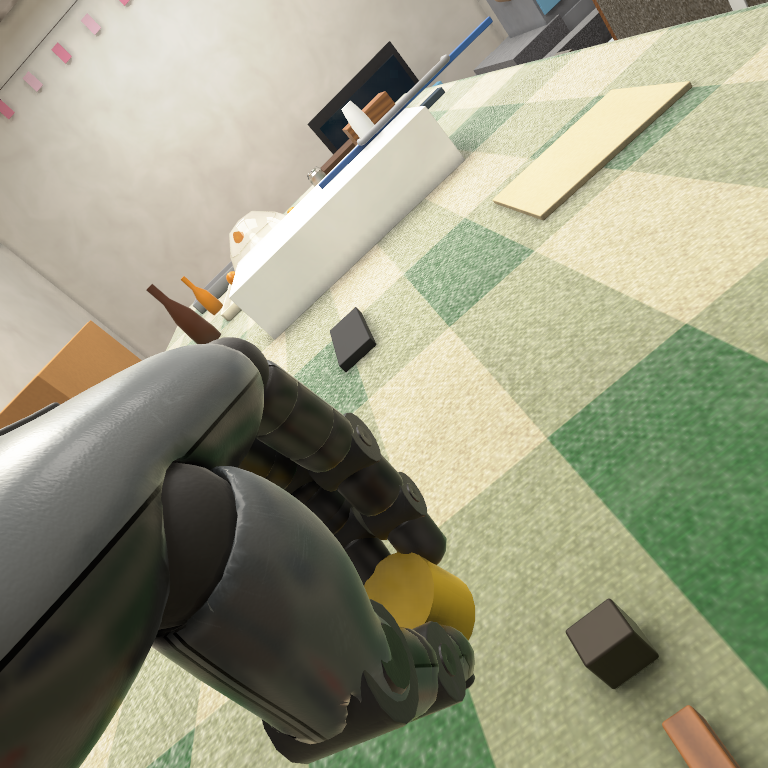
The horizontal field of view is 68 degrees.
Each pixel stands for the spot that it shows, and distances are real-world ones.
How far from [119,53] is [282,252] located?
4517 mm

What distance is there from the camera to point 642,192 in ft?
2.234

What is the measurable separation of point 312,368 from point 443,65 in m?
0.835

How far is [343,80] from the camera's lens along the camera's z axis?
5.006 m

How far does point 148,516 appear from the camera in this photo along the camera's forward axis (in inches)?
2.93

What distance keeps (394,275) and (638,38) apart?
0.624 m

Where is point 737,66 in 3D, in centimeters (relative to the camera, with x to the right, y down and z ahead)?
(45.1, -40.5, 72.7)

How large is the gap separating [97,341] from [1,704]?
1414 mm

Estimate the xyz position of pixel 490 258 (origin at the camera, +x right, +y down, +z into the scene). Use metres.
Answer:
(0.159, -0.188, 0.854)

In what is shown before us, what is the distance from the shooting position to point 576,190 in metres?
0.803

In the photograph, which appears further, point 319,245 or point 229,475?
point 319,245

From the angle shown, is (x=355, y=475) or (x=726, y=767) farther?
(x=726, y=767)

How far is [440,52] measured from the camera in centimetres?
504.9

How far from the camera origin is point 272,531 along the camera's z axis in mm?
87

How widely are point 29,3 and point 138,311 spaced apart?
2.524 metres

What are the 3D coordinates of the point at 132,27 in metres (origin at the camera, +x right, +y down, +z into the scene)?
(-2.024, -2.869, 4.592)

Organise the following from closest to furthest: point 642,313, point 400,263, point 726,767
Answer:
1. point 726,767
2. point 642,313
3. point 400,263

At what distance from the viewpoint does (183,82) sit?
4805 millimetres

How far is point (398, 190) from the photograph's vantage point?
1.314 m

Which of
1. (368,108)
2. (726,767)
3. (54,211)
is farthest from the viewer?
(54,211)

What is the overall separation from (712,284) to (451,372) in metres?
0.300

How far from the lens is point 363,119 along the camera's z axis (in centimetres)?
165.7

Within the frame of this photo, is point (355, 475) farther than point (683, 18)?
No
